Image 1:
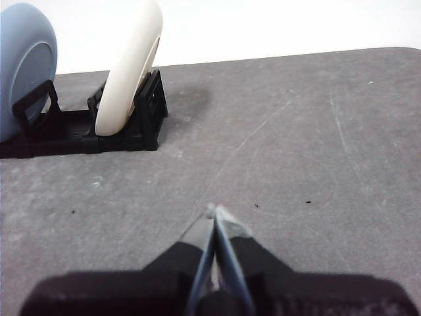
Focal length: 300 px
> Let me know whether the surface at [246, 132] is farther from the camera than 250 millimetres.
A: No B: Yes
B
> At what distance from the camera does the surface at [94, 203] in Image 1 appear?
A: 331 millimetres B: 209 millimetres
A
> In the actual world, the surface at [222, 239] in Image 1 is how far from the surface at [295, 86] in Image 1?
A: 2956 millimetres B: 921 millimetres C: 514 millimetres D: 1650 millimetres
C
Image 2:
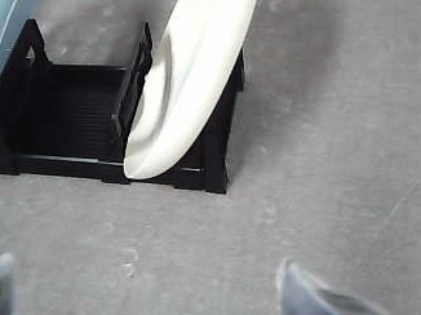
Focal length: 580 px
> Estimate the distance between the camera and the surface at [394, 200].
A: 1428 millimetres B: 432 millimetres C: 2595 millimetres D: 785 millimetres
B
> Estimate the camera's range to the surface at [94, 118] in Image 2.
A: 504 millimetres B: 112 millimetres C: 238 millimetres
A
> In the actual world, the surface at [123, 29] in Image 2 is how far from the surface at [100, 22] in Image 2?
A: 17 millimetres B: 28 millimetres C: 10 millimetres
B
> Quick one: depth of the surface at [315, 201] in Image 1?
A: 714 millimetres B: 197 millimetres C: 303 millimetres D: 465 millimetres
C
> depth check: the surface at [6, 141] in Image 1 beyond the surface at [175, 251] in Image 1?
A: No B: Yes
B
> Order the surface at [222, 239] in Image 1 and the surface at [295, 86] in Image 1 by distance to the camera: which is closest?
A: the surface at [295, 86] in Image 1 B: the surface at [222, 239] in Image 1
B
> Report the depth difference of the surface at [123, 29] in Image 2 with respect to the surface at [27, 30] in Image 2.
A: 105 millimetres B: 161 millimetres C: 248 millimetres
A
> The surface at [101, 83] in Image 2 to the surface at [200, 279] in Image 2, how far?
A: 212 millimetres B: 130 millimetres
A
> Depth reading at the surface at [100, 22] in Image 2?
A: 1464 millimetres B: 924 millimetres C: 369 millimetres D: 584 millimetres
D
